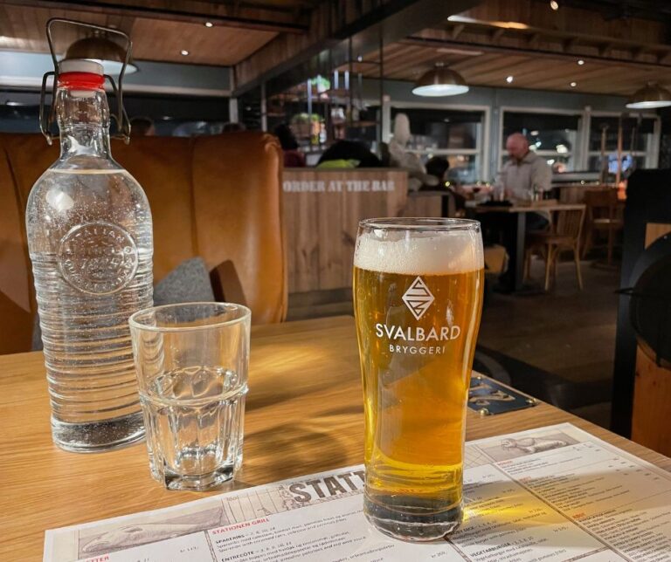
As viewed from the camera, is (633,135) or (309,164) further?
(633,135)

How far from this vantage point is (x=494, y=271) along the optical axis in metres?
4.00

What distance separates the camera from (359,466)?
52 cm

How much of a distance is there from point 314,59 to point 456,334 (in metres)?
5.80

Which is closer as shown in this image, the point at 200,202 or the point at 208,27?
the point at 200,202

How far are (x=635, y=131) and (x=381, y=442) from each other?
12.0m

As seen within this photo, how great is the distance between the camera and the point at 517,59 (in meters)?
7.05

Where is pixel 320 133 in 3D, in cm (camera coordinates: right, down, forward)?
(-17, -167, 634)

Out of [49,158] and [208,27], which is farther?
[208,27]

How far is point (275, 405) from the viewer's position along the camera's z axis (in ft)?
2.19

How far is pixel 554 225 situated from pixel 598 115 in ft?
14.6

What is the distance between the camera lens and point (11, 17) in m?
5.07

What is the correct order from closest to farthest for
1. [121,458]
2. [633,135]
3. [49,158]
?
[121,458] → [49,158] → [633,135]

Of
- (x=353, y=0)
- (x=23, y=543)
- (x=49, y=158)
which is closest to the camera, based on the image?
(x=23, y=543)

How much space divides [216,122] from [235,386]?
769 centimetres

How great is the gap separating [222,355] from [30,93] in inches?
297

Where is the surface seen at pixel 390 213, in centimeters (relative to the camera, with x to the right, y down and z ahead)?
(38, -47, 392)

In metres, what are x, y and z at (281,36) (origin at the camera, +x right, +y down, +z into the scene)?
(-0.57, -2.60, 5.95)

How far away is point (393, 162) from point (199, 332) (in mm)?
4497

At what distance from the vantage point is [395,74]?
8.14 meters

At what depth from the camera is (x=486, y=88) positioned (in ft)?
30.4

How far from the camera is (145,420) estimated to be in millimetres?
524

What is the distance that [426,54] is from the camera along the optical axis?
674 centimetres
